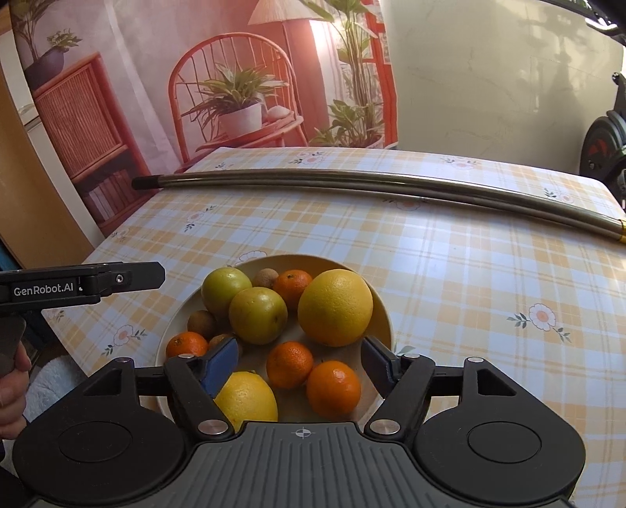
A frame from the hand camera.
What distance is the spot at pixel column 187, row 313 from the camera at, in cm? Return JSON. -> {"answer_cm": 26.7}
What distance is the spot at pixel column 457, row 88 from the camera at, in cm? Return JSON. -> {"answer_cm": 98.5}
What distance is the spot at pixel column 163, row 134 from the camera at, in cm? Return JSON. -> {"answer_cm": 68.2}
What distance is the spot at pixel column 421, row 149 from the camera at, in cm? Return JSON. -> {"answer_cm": 127.2}
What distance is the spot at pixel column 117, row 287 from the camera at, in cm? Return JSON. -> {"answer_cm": 15.0}
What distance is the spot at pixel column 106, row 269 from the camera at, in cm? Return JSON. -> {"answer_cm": 14.0}
